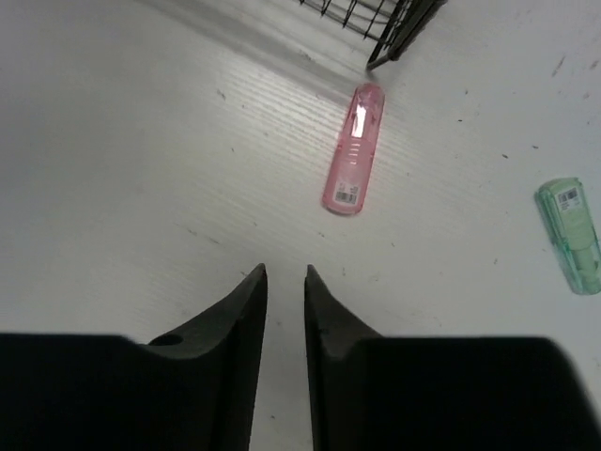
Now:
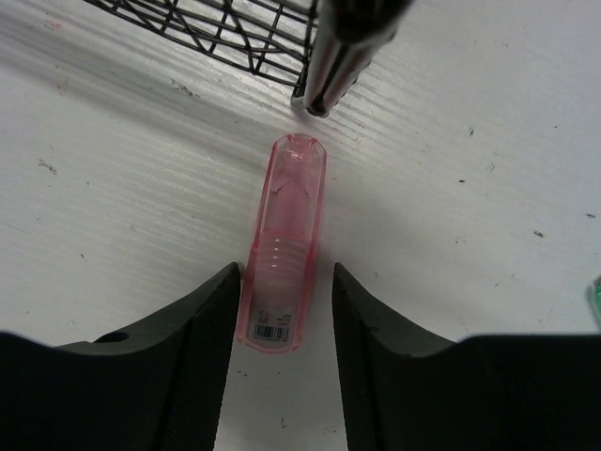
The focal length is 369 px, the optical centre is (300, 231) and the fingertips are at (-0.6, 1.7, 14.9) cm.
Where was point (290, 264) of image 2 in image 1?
[360, 155]
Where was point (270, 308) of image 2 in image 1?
[347, 182]
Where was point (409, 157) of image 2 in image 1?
[430, 104]
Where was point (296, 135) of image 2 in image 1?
[368, 84]
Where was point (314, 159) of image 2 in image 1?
[378, 98]
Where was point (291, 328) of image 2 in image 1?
[358, 195]
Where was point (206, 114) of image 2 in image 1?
[317, 71]
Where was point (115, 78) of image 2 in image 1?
[268, 46]
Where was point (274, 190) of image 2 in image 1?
[354, 113]
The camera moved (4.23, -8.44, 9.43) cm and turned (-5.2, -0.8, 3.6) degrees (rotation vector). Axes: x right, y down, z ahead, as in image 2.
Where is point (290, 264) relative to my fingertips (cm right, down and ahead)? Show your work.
Same point in image 1: (360, 155)
Lens distortion: small
Corrected for the turn = (360, 155) rotated by (5.2, 0.8, -3.6) degrees = (361, 115)
Disparity in y = 115 - 264 = -149 px
Pixels from centre = 115 - 231 = -116 px
Depth = (focal length * move down - pixels from centre * move ahead) / disparity = (369 * (-8.44) - (-116) * 9.43) / (-149) = (-3114.36 - (-1093.88)) / (-149) = -2020.48 / (-149) = 13.6 cm
Right of the camera = (x - centre x) * depth / focal length = (290 - 300) * 13.6 / 369 = -0.4 cm
Down from the camera = (y - centre y) * depth / focal length = (264 - 231) * 13.6 / 369 = 1.2 cm
Offset = (right, down, depth) - fingertips = (-0.4, 1.2, 13.6) - (-0.6, 1.7, 14.9) = (0.2, -0.5, -1.3) cm
Would the fingertips close on that exact spot? maybe
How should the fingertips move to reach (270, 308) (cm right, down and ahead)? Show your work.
Same point in image 1: (347, 182)
Lens distortion: small
Corrected for the turn = (347, 182) rotated by (5.2, 0.8, -3.6) degrees = (349, 144)
Disparity in y = 144 - 308 = -164 px
Pixels from centre = 144 - 231 = -87 px
Depth = (focal length * move down - pixels from centre * move ahead) / disparity = (369 * (-8.44) - (-87) * 9.43) / (-164) = (-3114.36 - (-820.41)) / (-164) = -2293.95 / (-164) = 14.0 cm
Right of the camera = (x - centre x) * depth / focal length = (270 - 300) * 14.0 / 369 = -1.1 cm
Down from the camera = (y - centre y) * depth / focal length = (308 - 231) * 14.0 / 369 = 2.9 cm
Offset = (right, down, depth) - fingertips = (-1.1, 2.9, 14.0) - (-0.6, 1.7, 14.9) = (-0.5, 1.2, -0.9) cm
Would the fingertips close on that exact spot? yes
